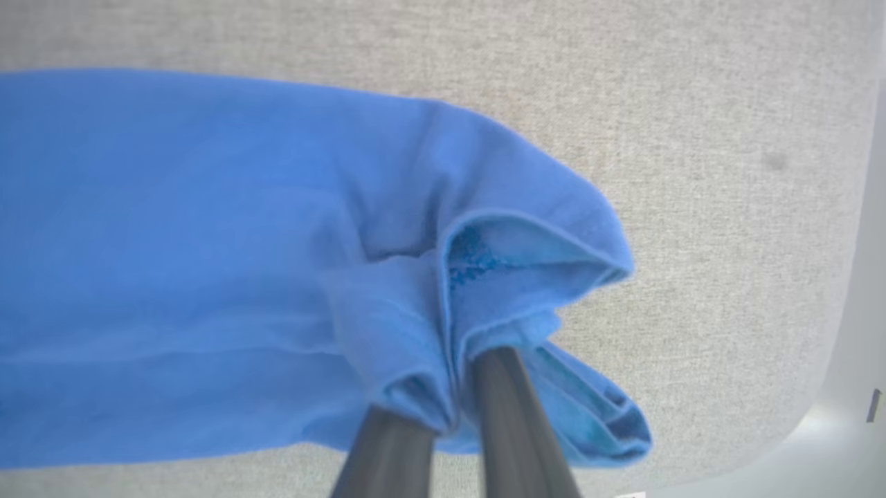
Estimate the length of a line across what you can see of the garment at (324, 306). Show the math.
Actual size ≈ 12.7 cm
Endpoints: (324, 87), (325, 446)
Size in pixels = sqrt((325 - 324)^2 + (446 - 87)^2) = 359 px
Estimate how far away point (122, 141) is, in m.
0.10
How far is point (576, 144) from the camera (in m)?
0.13
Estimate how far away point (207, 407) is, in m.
0.12
